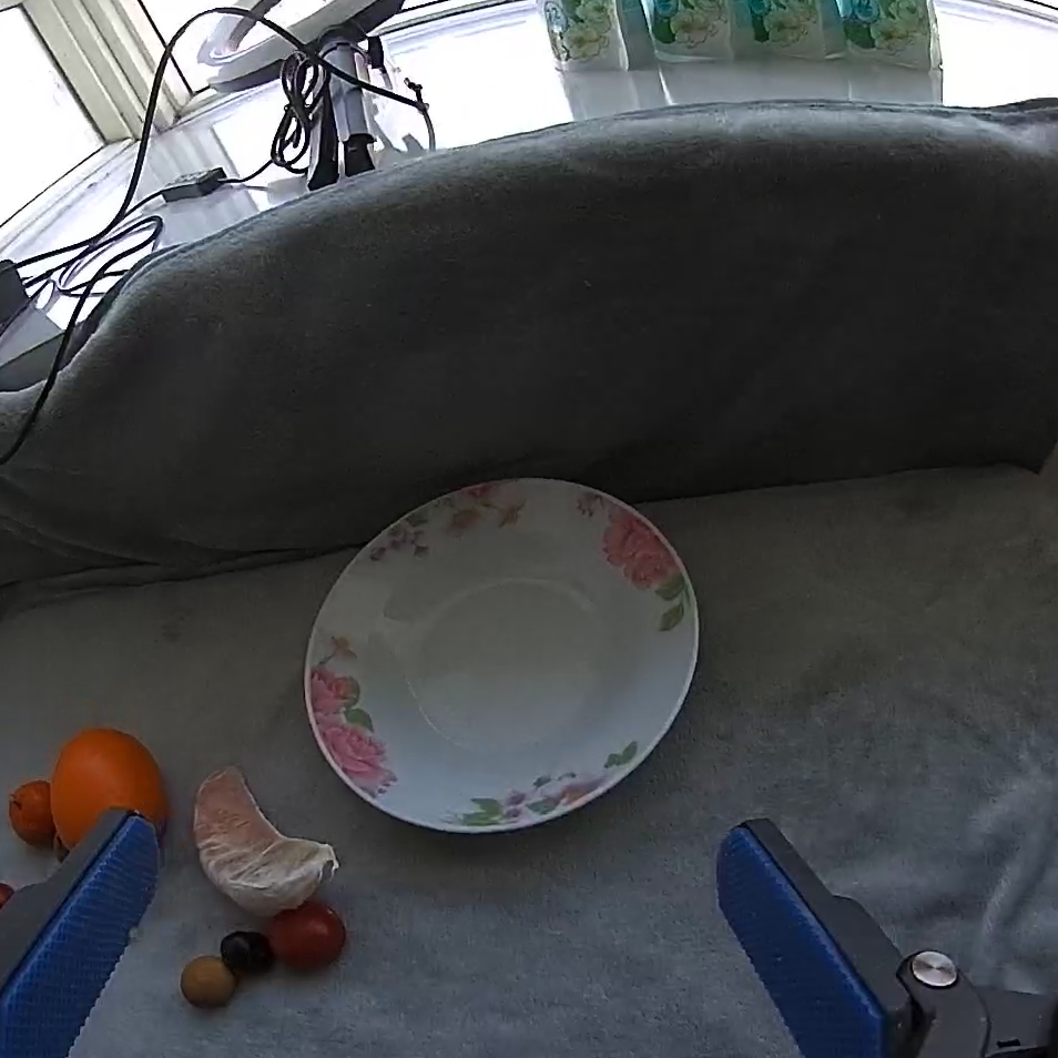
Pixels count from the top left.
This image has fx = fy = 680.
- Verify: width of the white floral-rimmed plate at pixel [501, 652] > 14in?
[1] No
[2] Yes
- 1
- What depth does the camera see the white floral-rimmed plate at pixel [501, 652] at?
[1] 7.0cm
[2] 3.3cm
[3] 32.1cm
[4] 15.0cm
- 3
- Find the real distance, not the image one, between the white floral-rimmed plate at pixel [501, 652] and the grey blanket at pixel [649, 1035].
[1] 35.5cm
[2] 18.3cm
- 2
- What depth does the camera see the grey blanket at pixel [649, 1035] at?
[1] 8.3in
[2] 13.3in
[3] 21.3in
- 1
